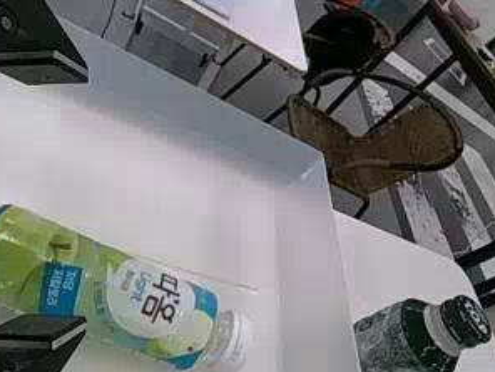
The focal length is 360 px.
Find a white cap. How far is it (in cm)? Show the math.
Position in the image: (231, 342)
Endpoints: (219, 371), (240, 315)
Apparent size = sqrt((240 - 219)**2 + (371 - 315)**2) = 60 px
Actual size ~ 3.8 cm
Depth = focal length * actual size / apparent size = 360 * 3.8 / 60 = 22.8 cm
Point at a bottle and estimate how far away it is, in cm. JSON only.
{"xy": [412, 337], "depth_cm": 29.5}
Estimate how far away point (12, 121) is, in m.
0.300
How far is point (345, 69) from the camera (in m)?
1.478
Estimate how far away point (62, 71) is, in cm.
13.8
